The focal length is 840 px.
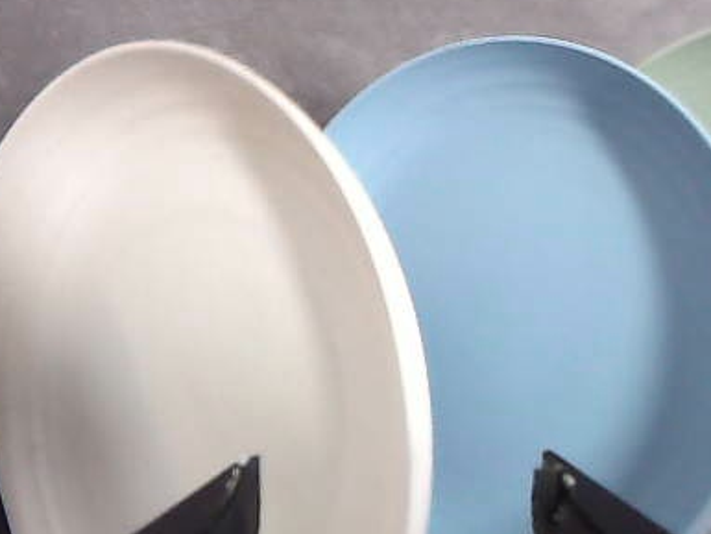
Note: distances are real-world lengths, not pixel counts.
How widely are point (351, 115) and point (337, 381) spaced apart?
160 mm

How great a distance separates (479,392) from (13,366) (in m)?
0.16

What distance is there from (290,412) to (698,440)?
128mm

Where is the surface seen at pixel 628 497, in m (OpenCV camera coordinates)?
(0.088, 0.074, 0.262)

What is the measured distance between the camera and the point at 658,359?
27.1 centimetres

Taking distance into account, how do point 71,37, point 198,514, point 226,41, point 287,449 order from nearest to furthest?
point 198,514 < point 287,449 < point 71,37 < point 226,41

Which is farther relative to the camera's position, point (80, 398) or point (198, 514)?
point (80, 398)

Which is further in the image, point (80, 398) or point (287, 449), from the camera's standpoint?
point (80, 398)

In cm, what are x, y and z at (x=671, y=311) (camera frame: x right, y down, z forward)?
(10.3, 1.4, 27.0)

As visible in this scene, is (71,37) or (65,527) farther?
(71,37)

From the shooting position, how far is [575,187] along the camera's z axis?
30.0cm

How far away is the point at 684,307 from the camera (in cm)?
26.6

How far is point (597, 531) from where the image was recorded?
0.10m

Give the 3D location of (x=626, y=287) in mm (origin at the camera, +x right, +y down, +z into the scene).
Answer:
(93, 7, 284)

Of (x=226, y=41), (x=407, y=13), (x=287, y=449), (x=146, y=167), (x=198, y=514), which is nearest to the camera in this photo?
(x=198, y=514)

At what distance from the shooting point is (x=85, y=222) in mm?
264

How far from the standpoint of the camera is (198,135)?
0.23 metres

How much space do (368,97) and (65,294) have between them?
0.445ft

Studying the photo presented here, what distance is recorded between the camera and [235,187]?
0.23 m

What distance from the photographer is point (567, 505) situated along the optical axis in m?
0.11

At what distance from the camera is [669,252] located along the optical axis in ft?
0.89

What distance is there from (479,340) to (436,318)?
0.02 metres

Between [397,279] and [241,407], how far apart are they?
75mm
